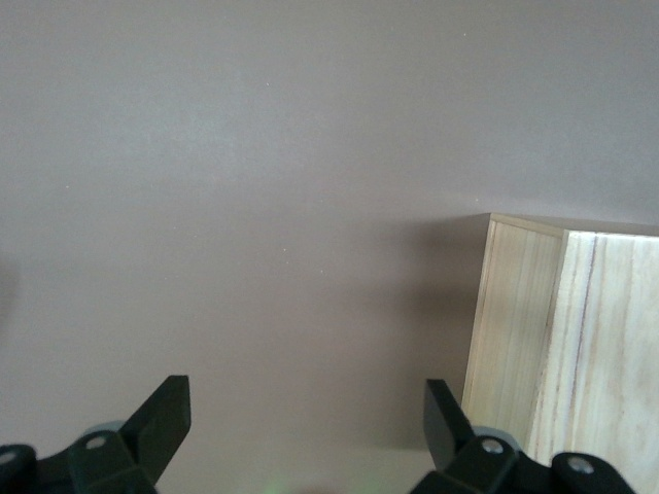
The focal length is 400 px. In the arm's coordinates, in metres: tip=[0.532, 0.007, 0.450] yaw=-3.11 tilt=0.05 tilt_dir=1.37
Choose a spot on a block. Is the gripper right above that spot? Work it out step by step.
Block: pixel (563, 367)
Spot straight below the gripper: (329, 252)
Error right in the picture: about 0.252 m
Error up in the picture: about -0.101 m
Picture right, in the arm's axes = (cos(yaw), sin(yaw)) = (cos(-3.11), sin(-3.11)) = (-1.000, -0.032)
Picture up, in the arm's axes = (-sin(yaw), cos(yaw)) = (0.032, -1.000)
Move = error right * picture right + error up * picture up = 0.252 * (-1.000, -0.032) + (-0.101) * (0.032, -1.000) = (-0.255, 0.093) m
Target = tip + move = (0.532, 0.007) + (-0.255, 0.093) = (0.277, 0.100) m
Length of the move = sqrt((-0.255)^2 + 0.093^2) = 0.271 m
Lined up (within 0.02 m)? 0.271 >= 0.02, so no
